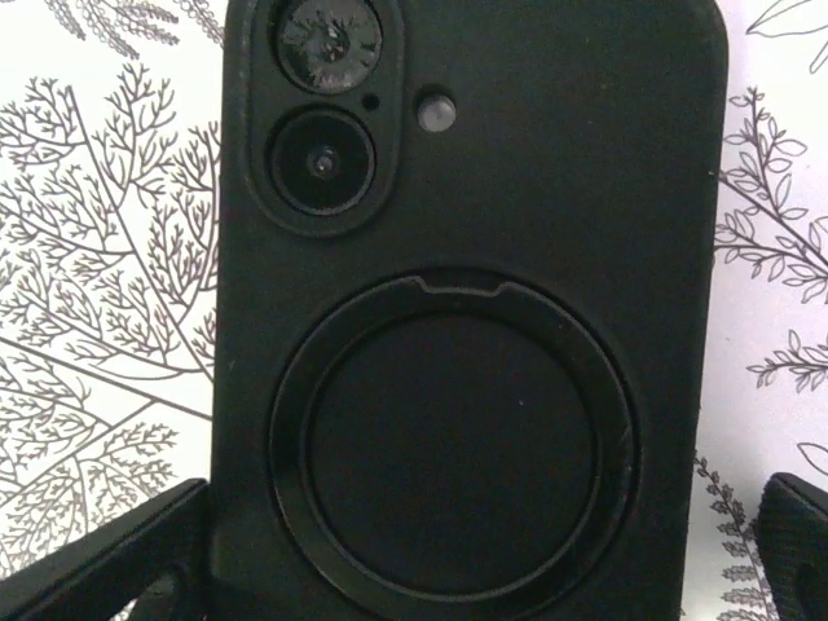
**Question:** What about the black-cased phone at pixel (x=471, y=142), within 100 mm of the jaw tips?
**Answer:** Yes

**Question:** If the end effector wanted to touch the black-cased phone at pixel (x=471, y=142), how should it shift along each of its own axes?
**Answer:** Left by 4 mm, up by 59 mm and forward by 16 mm

